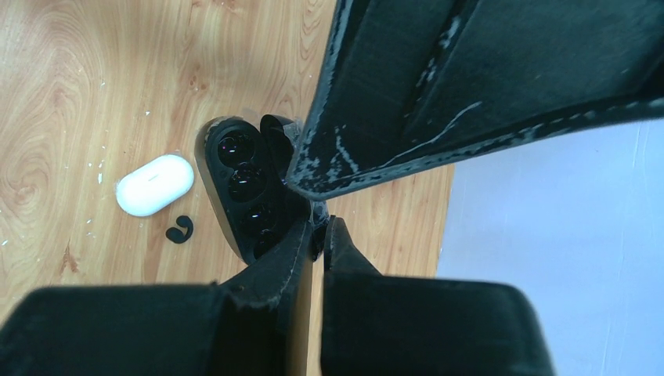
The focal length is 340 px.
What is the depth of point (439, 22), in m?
0.069
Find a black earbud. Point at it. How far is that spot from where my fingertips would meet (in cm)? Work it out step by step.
Where the fingertips would meet: at (315, 226), depth ~ 14.9 cm
Black earbud: at (176, 236), depth ~ 32.1 cm
Forward = object depth - fingertip depth = 32.1 - 14.9 = 17.2 cm
Right of the fingertips ~ -14.0 cm
Down from the fingertips ~ 3.1 cm
Total distance = sqrt(forward**2 + right**2 + down**2) = sqrt(17.2**2 + (-14.0)**2 + 3.1**2) = 22.4 cm
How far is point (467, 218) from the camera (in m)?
0.543
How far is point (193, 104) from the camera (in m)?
0.329
